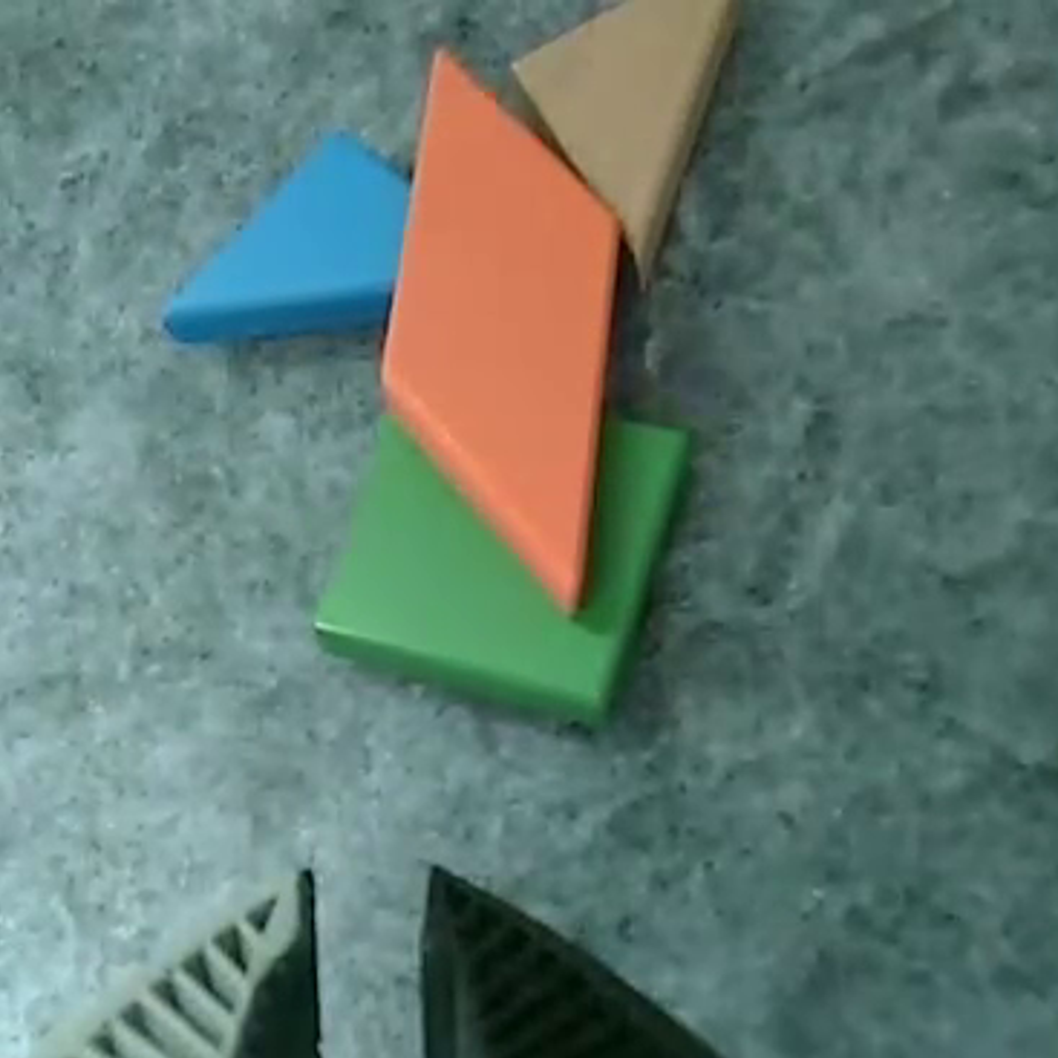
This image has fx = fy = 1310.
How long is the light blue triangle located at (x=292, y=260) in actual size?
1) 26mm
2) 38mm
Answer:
1) 26mm
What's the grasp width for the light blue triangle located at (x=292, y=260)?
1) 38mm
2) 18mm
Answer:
2) 18mm
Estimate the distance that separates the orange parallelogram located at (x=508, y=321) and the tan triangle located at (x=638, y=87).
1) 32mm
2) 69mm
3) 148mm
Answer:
1) 32mm
